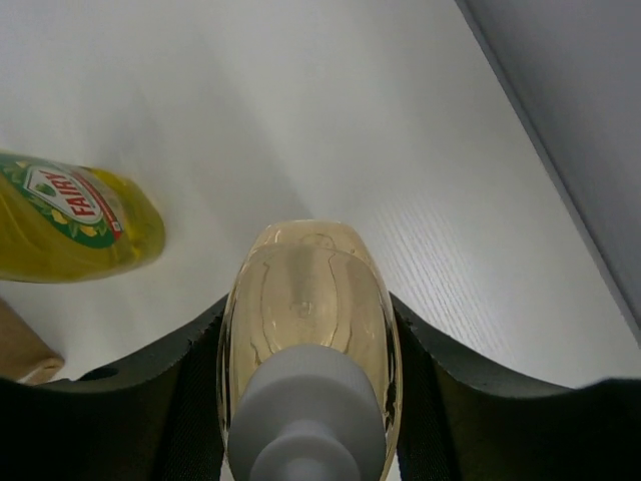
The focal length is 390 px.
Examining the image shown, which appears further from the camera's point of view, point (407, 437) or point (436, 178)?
point (436, 178)

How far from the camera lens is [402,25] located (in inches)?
12.03

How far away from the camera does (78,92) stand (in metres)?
0.322

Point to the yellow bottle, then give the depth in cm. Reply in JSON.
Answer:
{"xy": [73, 225], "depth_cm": 22.1}

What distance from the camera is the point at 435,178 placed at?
1.004ft

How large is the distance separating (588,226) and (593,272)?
3.9 centimetres

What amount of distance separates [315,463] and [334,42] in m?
0.312

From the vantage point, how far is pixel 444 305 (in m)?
0.307

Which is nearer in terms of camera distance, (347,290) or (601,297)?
(347,290)

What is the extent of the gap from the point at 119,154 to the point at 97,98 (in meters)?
0.050

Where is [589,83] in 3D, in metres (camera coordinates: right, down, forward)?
(0.181, -0.108, 0.261)

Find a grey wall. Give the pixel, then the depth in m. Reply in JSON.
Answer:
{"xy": [571, 120], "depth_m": 0.294}

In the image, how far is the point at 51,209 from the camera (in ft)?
0.691

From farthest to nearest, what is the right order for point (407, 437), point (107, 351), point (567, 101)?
point (107, 351)
point (567, 101)
point (407, 437)

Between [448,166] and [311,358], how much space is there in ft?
0.845

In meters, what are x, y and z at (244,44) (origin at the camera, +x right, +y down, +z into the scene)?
(-0.061, -0.160, 0.314)

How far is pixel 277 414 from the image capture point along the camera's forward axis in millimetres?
77

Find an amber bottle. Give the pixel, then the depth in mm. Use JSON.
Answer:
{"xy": [305, 291], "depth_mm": 117}

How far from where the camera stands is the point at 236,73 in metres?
0.314

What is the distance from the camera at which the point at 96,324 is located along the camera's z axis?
32.5 centimetres
